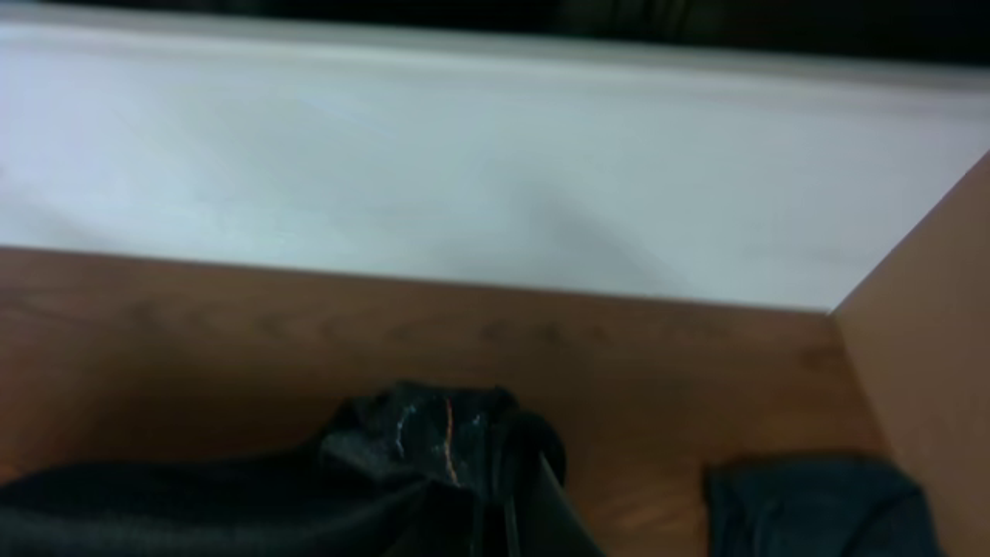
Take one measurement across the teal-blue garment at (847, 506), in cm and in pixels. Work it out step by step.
Physical size ≈ 24.8 cm
Endpoints: (709, 506), (927, 506)
Size in pixels = 927 - 709 = 218 px
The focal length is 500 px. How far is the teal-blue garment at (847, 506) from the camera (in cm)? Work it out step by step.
Depth = focal length × physical size / size in pixels = 500 × 24.8 / 218 = 56.9 cm
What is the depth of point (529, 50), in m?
0.533
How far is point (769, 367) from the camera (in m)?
0.739
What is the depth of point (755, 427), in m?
0.677
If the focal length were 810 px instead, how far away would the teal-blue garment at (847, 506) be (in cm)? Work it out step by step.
Depth = focal length × physical size / size in pixels = 810 × 24.8 / 218 = 92.1 cm
